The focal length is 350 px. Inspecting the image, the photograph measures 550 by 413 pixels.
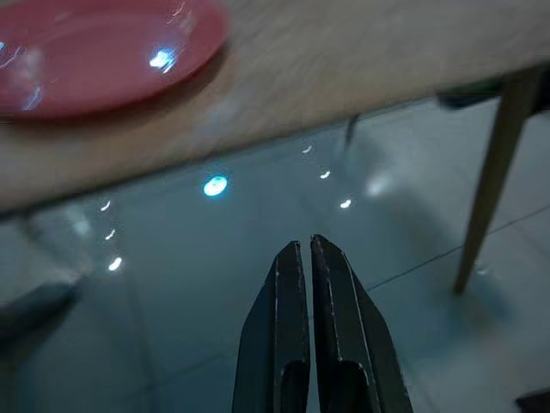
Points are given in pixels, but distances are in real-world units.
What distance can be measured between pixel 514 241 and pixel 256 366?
3.691 feet

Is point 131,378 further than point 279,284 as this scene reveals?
Yes

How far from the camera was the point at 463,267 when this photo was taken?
2.765 ft

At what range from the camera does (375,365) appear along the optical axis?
0.216 ft

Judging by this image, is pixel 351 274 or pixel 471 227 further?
pixel 471 227

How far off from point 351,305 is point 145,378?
0.868m

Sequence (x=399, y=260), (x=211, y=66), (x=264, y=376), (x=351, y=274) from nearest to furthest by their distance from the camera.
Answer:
(x=264, y=376) → (x=351, y=274) → (x=211, y=66) → (x=399, y=260)

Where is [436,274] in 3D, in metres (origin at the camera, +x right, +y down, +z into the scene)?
(0.403, 0.183, 0.899)

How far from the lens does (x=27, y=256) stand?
37.00 inches

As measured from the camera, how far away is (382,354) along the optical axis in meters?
0.068

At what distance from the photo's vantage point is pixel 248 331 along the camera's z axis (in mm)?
78

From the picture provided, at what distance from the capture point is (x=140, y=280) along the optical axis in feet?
2.937

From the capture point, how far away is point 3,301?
2.763 ft

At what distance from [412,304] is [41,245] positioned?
3.236 feet

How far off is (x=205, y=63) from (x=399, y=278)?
799mm

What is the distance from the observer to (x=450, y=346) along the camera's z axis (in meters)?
0.801

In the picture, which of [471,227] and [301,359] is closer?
[301,359]

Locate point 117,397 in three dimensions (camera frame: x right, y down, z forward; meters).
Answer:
(-0.363, 0.434, 0.776)

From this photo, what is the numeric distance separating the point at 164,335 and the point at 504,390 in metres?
0.770

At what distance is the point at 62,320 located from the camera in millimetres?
842

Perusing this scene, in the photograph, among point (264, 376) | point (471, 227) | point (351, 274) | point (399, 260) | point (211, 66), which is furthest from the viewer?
point (399, 260)

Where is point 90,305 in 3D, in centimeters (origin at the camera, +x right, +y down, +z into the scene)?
(-46.9, 25.2, 86.4)
